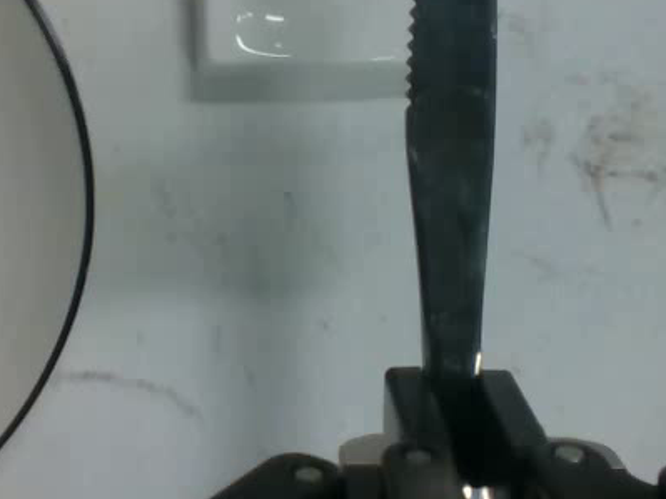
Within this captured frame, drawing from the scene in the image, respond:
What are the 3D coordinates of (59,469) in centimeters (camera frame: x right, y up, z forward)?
(-7.3, -5.9, 26.8)

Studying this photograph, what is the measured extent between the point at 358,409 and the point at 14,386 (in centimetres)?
9.3

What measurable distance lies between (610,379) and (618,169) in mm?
61

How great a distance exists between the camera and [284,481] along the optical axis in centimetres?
13.5

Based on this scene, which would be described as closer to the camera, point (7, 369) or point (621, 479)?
point (621, 479)

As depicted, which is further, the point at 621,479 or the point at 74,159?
the point at 74,159

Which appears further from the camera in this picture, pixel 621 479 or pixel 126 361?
pixel 126 361

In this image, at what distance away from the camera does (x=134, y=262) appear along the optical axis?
27.0 cm

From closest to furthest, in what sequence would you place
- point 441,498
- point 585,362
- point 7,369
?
1. point 441,498
2. point 7,369
3. point 585,362

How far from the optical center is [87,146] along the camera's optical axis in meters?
0.249

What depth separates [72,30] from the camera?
0.266m

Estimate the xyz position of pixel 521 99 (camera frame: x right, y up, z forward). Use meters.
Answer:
(0.053, 0.043, 0.289)

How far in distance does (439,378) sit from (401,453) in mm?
33

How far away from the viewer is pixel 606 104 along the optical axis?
0.966 feet

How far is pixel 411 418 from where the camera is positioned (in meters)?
0.159

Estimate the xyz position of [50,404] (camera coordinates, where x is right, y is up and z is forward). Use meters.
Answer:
(-0.075, -0.042, 0.267)

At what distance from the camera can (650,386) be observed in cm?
29.9

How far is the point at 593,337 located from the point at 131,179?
139 millimetres

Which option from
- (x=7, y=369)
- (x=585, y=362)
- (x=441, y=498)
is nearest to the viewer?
(x=441, y=498)

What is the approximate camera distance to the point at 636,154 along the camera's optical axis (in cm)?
29.7

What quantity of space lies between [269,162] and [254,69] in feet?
0.085

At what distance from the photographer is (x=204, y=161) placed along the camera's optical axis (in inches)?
10.75

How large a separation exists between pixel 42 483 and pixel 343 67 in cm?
13.7
